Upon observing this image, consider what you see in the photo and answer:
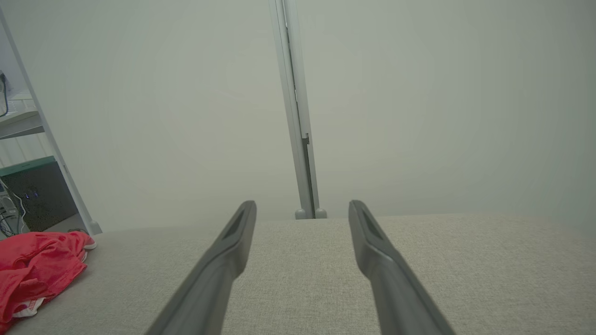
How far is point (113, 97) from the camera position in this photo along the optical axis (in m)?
0.761

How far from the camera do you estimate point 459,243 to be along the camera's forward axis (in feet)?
1.078

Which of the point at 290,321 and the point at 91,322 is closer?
the point at 290,321

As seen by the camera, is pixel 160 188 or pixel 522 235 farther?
pixel 160 188

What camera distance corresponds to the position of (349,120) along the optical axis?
2.200ft

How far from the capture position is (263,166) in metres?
0.771

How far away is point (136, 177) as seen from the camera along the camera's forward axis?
2.836 ft

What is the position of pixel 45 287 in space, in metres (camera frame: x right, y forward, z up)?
(-0.368, 0.314, -0.146)

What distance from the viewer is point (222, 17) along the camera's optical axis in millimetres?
629

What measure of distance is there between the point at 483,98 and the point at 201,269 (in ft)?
2.524

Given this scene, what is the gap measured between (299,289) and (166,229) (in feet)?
1.298

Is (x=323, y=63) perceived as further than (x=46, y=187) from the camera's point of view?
No

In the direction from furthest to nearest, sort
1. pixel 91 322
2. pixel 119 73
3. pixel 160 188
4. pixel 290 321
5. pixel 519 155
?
pixel 160 188 > pixel 119 73 > pixel 519 155 > pixel 91 322 > pixel 290 321

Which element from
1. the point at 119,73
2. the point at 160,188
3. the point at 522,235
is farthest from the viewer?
the point at 160,188

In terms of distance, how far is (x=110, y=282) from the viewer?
1.132ft

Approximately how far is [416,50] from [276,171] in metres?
0.516

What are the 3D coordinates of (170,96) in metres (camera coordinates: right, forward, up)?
(-0.413, 0.732, 0.291)

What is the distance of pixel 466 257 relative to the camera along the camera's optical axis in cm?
29.6

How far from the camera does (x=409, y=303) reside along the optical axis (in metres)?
0.062

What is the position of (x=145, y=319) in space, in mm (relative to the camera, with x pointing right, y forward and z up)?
(-182, 268, -158)

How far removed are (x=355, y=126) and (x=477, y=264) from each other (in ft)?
1.583

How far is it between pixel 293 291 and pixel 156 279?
8.28 inches

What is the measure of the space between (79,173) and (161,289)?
92.8 cm
